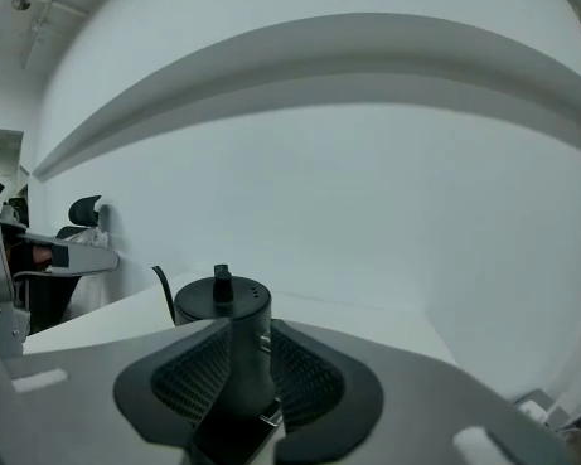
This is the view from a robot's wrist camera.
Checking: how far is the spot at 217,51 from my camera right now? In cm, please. About 37.9 cm.
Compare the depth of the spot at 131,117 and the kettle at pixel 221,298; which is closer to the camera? The kettle at pixel 221,298.
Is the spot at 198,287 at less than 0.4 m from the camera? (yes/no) Yes.
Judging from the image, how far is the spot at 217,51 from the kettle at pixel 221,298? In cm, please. About 62.2 cm.
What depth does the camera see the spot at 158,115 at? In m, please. About 0.603 m.
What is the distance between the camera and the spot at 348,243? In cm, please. About 51.5 cm.
